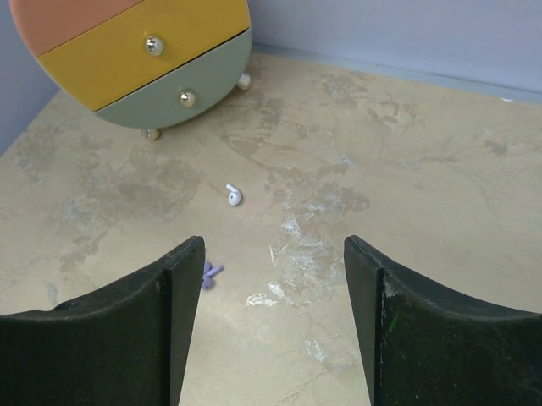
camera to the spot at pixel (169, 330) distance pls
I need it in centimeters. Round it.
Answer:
That's 10 centimeters.
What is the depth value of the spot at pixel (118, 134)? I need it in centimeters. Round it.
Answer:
Approximately 52 centimeters.
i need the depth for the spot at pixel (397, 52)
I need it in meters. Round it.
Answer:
That's 0.44 meters.
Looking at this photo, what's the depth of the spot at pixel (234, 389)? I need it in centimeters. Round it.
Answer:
The depth is 32 centimeters.
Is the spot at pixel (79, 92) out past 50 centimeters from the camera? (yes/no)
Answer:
no
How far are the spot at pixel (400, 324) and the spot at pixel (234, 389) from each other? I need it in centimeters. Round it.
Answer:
The distance is about 29 centimeters.
